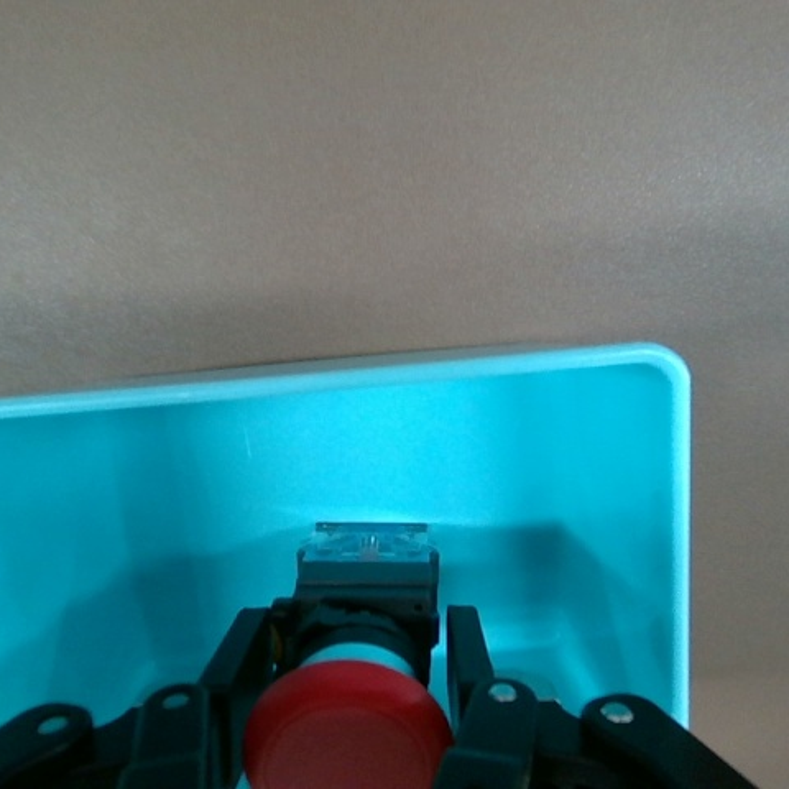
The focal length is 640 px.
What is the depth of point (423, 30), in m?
0.161
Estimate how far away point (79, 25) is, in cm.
16.1
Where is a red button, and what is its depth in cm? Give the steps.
Location: (341, 724)
Opposite edges: (247, 724), (447, 724)
Apparent size = 447 − 247 = 200 px
True size ≈ 3.6 cm
Distance = focal length × true size ÷ apparent size = 640 × 3.6 ÷ 200 = 11.5 cm
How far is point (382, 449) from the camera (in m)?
0.182
